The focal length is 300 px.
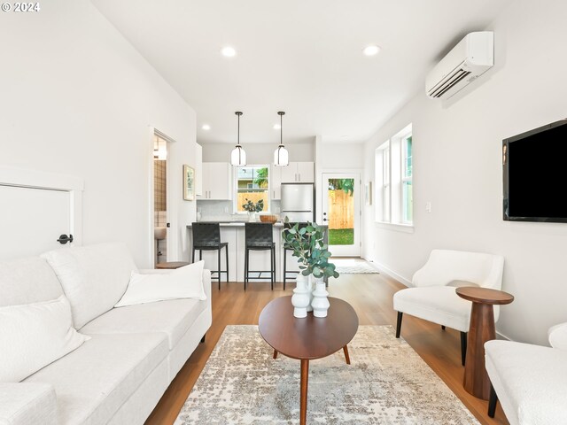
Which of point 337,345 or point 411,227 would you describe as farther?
point 411,227

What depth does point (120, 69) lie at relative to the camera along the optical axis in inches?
104

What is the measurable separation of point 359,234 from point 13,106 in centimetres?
640

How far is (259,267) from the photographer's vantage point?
4.58 m

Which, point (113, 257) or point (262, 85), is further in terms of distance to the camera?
point (262, 85)

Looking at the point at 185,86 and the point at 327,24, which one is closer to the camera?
the point at 327,24

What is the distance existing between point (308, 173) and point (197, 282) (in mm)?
4617

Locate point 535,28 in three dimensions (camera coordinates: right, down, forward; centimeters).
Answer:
(172, -126, 202)

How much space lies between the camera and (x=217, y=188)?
655 cm

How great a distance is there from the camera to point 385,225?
17.4ft

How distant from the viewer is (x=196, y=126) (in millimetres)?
5086

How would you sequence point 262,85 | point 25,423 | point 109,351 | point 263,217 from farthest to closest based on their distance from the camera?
point 263,217 → point 262,85 → point 109,351 → point 25,423

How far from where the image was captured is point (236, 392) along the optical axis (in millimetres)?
1773

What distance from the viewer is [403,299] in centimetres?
243

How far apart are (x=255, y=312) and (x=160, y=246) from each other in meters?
2.80

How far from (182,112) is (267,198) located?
301 cm

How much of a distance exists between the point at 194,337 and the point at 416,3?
2.97m

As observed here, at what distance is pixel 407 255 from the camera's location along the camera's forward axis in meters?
4.33

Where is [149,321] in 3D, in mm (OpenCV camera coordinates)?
(-784, 639, 1729)

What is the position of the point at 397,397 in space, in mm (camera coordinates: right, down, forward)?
(664, 1083, 1727)

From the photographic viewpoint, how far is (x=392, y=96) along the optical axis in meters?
4.07

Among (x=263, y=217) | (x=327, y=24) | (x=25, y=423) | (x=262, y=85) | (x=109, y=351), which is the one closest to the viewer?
(x=25, y=423)

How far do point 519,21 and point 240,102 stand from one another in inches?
124
